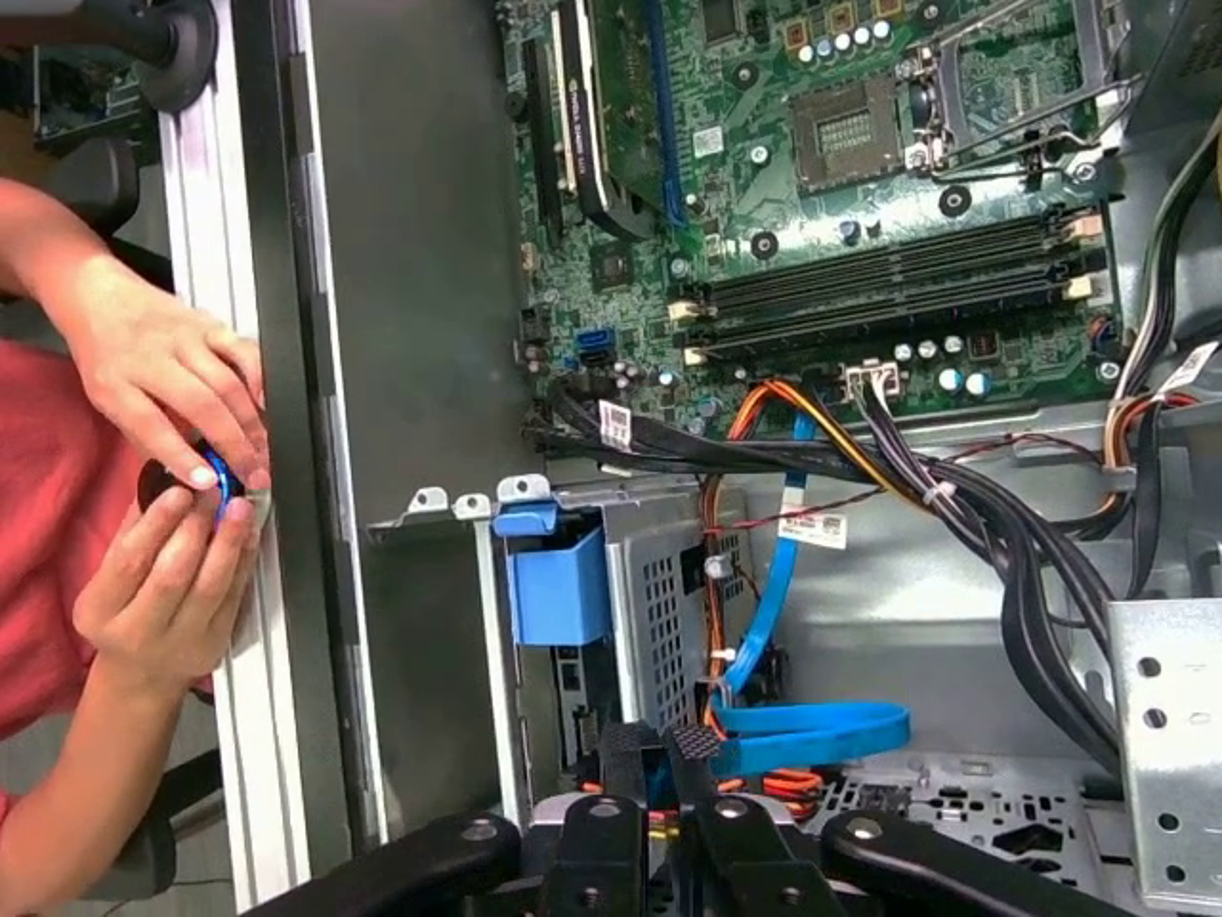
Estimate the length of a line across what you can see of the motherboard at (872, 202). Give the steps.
True size ≈ 24.6 cm
Endpoints: (522, 222), (1105, 190)
Size in pixels = √((1105 - 522)² + (222 - 190)²) = 584 px
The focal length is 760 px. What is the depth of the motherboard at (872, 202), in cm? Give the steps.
Distance from the camera = focal length × true size / size in pixels = 760 × 24.6 / 584 = 32.0 cm
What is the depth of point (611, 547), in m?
0.214
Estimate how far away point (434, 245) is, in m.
0.303
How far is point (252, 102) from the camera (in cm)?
23.4
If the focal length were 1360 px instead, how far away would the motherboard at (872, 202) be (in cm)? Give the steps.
Distance from the camera = focal length × true size / size in pixels = 1360 × 24.6 / 584 = 57.3 cm
